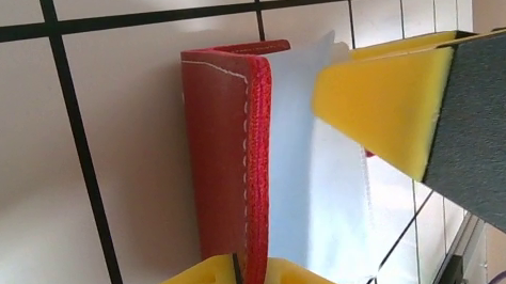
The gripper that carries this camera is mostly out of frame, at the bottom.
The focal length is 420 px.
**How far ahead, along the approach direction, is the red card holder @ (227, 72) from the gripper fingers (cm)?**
The red card holder @ (227, 72) lies ahead of the gripper tips, along the gripper axis, by 1.8 cm.

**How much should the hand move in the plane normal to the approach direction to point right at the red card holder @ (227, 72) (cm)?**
The alignment correction needed for the red card holder @ (227, 72) in gripper coordinates is 0.5 cm to the left and 4.2 cm up.

